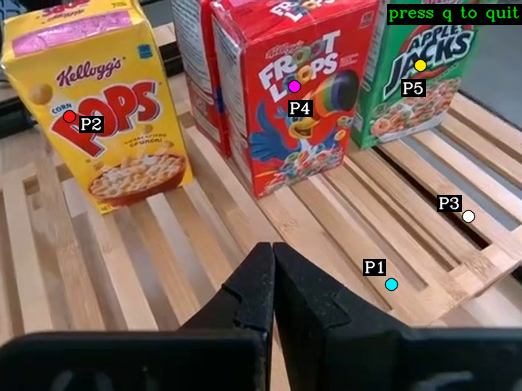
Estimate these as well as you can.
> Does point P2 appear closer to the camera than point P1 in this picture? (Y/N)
Y
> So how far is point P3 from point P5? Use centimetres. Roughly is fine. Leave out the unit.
10
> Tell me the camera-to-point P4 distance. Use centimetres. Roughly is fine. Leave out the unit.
18
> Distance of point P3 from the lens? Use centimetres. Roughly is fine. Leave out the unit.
24
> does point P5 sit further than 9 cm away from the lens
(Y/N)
Y
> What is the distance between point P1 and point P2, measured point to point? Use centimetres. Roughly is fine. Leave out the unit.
21
